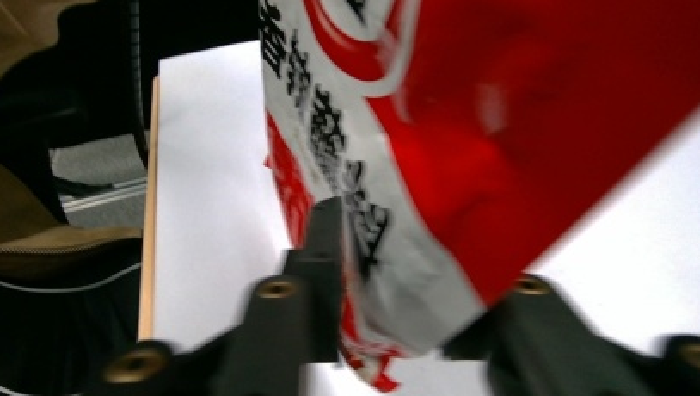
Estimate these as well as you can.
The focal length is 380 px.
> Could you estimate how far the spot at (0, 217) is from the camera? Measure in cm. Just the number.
36.0
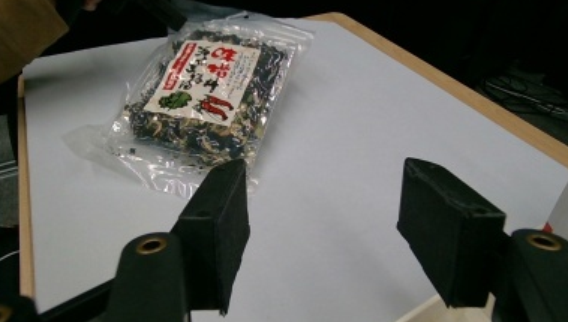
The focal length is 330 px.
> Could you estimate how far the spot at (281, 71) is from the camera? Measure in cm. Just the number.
40.4
